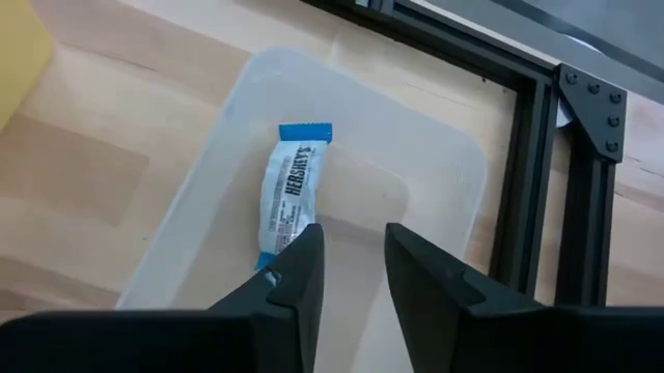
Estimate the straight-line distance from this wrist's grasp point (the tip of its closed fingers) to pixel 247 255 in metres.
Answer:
0.108

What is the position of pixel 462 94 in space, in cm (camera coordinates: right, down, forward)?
(9.8, -6.8, 25.2)

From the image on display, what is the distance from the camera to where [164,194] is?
19.6 cm

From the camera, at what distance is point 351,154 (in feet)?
0.732

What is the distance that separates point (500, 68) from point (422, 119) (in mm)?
73

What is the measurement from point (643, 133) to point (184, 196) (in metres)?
0.357

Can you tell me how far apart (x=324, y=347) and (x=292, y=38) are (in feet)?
0.657

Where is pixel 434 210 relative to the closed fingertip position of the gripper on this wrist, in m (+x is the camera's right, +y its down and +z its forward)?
(0.058, -0.001, 0.118)

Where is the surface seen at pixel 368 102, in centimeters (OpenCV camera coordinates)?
(2.6, -5.8, 23.4)

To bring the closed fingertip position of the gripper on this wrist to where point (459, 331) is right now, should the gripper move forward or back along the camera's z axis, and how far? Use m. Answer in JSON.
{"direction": "back", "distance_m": 0.046}

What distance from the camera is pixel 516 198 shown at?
9.15 inches

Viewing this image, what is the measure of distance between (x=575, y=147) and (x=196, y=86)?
0.920 feet

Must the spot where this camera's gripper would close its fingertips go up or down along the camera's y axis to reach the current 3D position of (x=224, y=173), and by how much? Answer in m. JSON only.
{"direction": "up", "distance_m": 0.026}

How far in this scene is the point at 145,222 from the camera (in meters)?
0.191

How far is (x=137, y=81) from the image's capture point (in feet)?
0.675

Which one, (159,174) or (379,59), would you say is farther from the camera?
(379,59)

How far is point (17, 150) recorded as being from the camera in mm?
185

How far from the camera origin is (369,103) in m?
0.234

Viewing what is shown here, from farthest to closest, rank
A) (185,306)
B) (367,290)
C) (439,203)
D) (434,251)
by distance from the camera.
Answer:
(439,203) > (367,290) > (185,306) > (434,251)

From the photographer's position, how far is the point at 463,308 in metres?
0.061

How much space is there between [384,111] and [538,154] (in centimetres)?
11.5

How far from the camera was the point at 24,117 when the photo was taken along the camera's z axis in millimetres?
188

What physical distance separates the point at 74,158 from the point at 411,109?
8.35 inches

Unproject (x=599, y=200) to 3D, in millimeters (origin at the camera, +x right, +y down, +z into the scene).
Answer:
(194, 11, 242)

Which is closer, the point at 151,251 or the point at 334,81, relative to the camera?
the point at 151,251

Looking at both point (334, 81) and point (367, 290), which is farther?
point (334, 81)

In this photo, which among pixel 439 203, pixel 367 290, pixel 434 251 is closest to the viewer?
pixel 434 251
